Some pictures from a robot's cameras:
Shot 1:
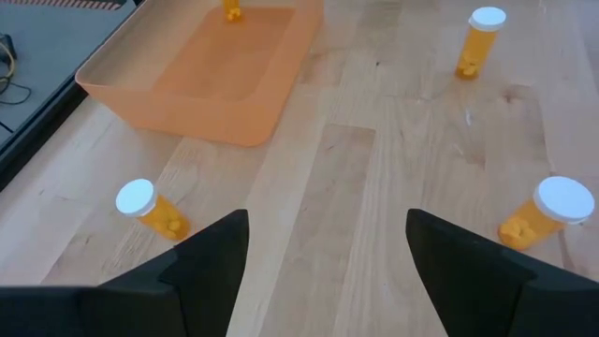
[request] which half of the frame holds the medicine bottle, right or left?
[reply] right
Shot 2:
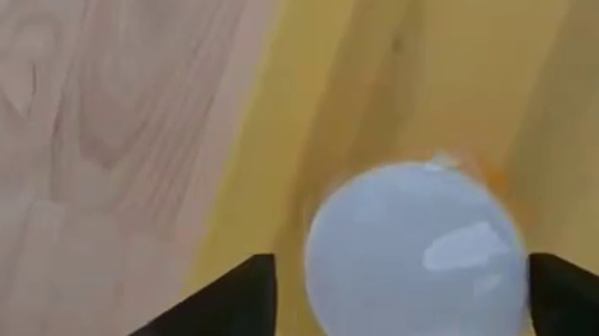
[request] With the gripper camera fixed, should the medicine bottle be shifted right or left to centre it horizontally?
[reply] left
